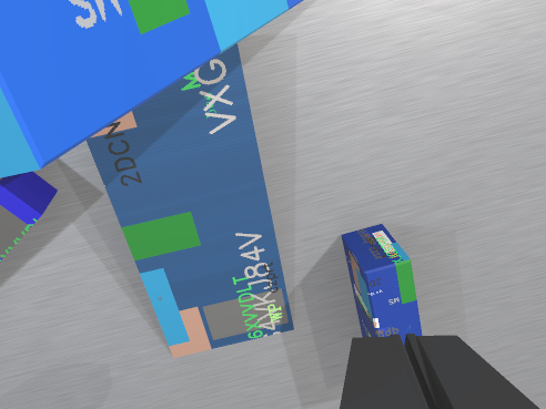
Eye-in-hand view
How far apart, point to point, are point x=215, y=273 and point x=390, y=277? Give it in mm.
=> 72 mm.
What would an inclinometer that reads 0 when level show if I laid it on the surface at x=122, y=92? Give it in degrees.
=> 65°.
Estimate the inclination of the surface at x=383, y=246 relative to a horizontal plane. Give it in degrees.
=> 90°.
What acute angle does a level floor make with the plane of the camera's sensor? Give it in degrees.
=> 21°.
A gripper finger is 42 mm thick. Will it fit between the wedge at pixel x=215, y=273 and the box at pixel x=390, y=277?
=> No.
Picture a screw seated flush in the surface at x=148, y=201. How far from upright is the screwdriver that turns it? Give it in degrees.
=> 13°.
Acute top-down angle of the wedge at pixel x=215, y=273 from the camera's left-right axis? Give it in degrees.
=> 79°.
